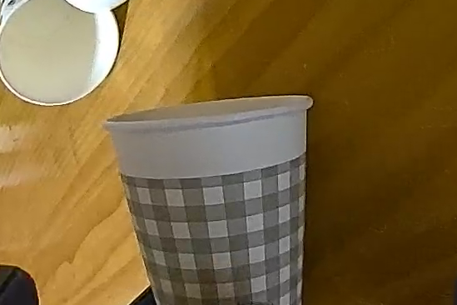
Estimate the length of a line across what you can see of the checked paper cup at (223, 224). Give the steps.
Actual size ≈ 5.4 cm
Endpoints: (137, 236), (303, 214)
Apparent size = sqrt((303 - 137)^2 + (236 - 214)^2) = 167 px
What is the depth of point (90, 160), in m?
0.318
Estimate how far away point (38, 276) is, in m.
0.406
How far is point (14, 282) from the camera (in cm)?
9.4
